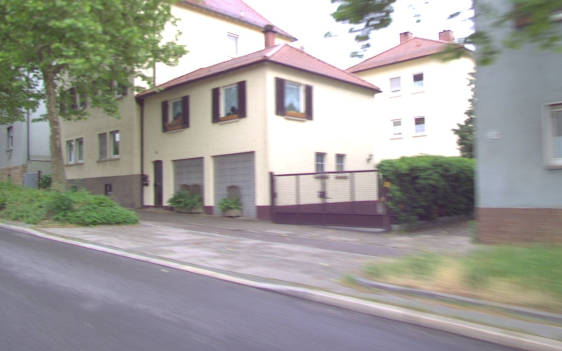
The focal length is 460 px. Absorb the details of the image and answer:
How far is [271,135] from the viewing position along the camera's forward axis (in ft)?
54.5

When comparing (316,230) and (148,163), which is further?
(148,163)

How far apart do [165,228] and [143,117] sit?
33.5ft

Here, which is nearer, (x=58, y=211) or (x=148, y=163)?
(x=58, y=211)

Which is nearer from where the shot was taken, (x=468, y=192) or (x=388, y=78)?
(x=468, y=192)

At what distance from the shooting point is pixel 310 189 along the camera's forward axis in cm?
1806

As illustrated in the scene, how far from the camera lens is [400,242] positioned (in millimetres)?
11319

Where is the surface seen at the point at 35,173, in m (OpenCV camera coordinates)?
(-17.07, -0.19, 33.57)

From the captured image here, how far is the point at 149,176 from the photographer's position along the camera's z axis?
22194mm

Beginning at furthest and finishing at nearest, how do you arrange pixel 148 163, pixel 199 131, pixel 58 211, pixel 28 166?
pixel 28 166 → pixel 148 163 → pixel 199 131 → pixel 58 211

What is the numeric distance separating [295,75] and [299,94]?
2.48 ft

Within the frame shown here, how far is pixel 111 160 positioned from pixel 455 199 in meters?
17.1

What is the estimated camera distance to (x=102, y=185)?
24736 millimetres

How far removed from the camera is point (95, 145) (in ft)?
82.9

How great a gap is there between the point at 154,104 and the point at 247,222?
29.0ft

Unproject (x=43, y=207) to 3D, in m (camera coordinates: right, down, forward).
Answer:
(-6.54, 0.84, 13.30)

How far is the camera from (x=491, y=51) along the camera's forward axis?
23.1 feet

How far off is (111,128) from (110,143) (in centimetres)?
77

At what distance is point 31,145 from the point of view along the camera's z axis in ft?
110

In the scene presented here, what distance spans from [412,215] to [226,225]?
20.2 ft

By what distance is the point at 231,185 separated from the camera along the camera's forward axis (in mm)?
18140

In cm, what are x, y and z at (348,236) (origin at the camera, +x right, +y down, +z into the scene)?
(184, 161, 1244)

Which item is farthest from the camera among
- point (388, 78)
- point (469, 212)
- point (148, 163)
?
point (388, 78)
